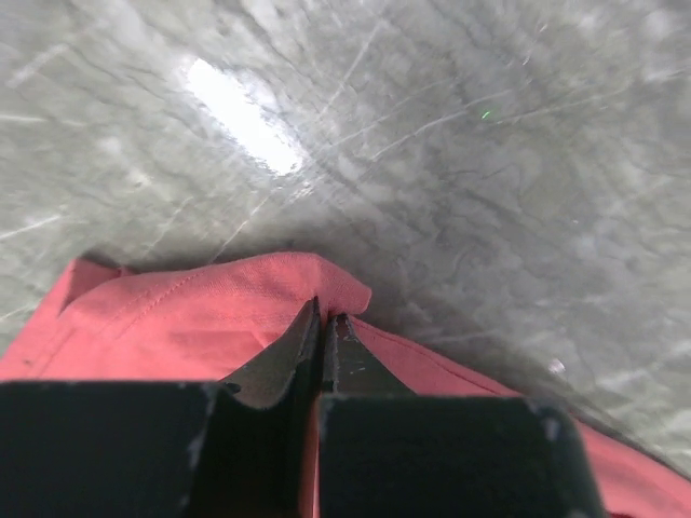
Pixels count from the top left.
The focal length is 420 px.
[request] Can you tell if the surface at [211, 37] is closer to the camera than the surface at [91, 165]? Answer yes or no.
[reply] Yes.
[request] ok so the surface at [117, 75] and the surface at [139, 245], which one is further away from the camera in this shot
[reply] The surface at [139, 245].
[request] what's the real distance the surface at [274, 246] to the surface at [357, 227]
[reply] 35 millimeters.
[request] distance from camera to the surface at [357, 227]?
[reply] 164 millimeters.
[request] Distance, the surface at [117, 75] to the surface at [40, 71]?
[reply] 29 millimeters.
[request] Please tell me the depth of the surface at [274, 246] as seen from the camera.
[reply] 173 millimeters.
